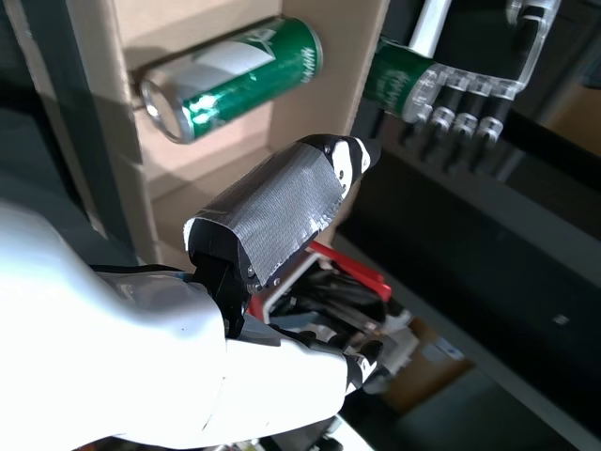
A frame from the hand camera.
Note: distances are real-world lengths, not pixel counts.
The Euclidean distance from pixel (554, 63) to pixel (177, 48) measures 1.7 metres.
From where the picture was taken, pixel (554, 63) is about 1.5 metres away.
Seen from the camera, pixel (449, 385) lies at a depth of 3.2 metres.
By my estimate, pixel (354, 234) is 2.8 metres from the camera.
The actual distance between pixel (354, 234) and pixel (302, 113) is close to 2.5 metres.
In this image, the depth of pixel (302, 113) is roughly 0.3 metres.
